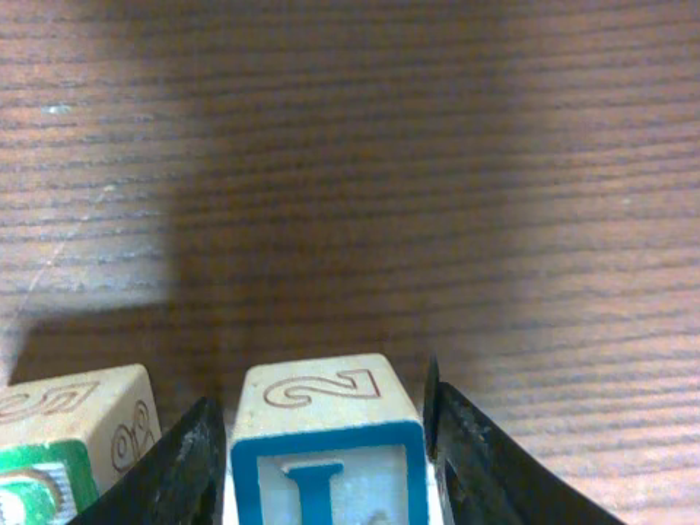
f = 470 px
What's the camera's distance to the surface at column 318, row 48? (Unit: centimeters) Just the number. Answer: 9.0
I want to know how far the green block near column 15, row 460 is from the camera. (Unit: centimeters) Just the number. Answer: 6.5
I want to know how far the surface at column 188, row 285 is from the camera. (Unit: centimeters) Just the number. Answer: 9.3
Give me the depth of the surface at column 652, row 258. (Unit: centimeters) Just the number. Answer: 10.6
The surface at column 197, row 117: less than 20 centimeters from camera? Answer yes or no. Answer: Yes
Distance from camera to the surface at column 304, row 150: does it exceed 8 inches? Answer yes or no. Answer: No
